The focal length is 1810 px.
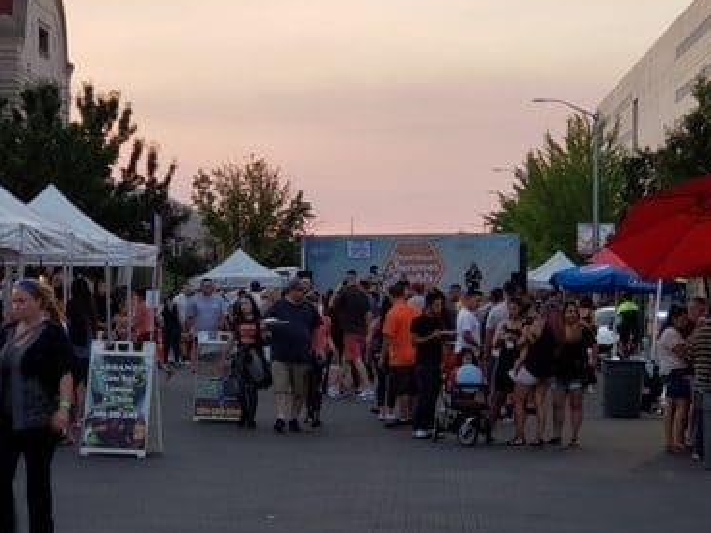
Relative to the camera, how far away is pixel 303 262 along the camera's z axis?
4274 cm

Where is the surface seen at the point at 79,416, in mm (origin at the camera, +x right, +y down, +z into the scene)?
(-3296, 1798, 21585)

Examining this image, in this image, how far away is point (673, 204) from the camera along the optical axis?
18664 millimetres

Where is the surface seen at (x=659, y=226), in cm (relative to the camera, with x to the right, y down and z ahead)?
(317, -42, 1902)

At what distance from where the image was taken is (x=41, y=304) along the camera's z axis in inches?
461

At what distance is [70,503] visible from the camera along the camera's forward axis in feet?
48.0

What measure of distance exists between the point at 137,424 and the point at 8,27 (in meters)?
55.5

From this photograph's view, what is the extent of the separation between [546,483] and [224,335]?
11.3 m

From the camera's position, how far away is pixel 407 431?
23.3m

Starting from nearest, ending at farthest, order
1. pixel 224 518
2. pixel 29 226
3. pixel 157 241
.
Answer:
pixel 224 518 < pixel 29 226 < pixel 157 241

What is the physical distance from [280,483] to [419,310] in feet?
29.2

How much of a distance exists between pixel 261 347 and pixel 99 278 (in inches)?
1561

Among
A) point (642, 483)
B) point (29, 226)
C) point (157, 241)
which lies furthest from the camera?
point (157, 241)

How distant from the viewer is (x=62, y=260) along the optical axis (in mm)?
29931

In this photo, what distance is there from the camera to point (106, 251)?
92.5ft

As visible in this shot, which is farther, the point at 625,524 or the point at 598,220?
the point at 598,220

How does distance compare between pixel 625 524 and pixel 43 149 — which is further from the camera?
pixel 43 149

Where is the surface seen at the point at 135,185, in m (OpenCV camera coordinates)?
(-6.58, -2.42, 54.18)

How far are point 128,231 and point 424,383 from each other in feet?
105

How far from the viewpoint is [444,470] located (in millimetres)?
18070

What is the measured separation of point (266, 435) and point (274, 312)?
177 cm

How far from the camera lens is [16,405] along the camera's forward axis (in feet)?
37.3

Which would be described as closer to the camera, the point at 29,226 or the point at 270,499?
the point at 270,499
